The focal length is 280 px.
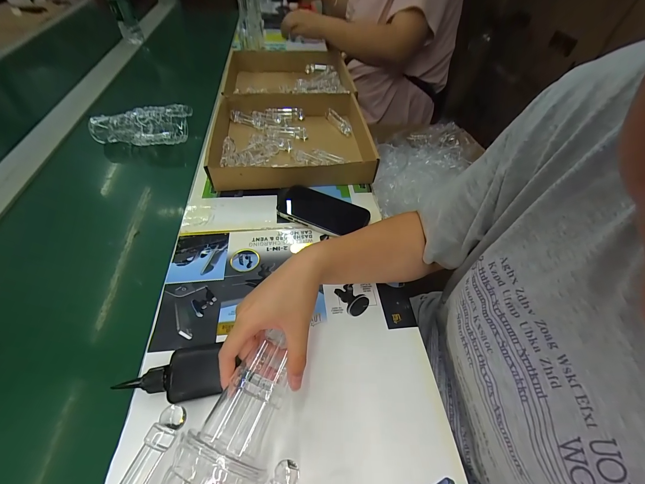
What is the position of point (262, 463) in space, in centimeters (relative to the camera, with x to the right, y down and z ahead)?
(-5.7, 20.9, 26.7)

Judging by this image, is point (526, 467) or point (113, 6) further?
point (113, 6)

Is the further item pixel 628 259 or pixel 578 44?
pixel 578 44

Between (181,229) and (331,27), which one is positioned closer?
(181,229)

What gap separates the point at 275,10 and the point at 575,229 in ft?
5.241

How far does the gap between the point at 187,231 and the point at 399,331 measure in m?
0.358

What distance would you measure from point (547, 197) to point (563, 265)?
52 millimetres

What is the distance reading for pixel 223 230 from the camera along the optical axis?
1.512 ft

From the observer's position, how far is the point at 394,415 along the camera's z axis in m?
0.305

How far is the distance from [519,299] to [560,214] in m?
0.076

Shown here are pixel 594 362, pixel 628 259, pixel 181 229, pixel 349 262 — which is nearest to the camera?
pixel 628 259

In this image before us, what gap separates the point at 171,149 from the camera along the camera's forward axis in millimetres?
617

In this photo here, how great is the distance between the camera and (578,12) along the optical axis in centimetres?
99.8

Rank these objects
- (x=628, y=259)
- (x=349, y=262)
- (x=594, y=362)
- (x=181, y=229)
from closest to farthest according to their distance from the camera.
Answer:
(x=628, y=259), (x=594, y=362), (x=349, y=262), (x=181, y=229)

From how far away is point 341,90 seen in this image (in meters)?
0.755

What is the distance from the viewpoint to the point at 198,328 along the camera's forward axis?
35.9cm

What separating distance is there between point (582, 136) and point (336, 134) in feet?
1.686

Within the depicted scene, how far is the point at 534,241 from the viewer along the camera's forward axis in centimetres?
23.4

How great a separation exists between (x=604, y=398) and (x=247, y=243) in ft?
1.364

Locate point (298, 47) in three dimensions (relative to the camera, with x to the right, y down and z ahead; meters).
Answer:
(-0.084, -0.674, 0.980)

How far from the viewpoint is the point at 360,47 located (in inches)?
32.50

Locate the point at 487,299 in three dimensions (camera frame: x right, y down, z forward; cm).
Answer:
(15.8, 5.5, 27.1)

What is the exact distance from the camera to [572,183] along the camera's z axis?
0.204 m
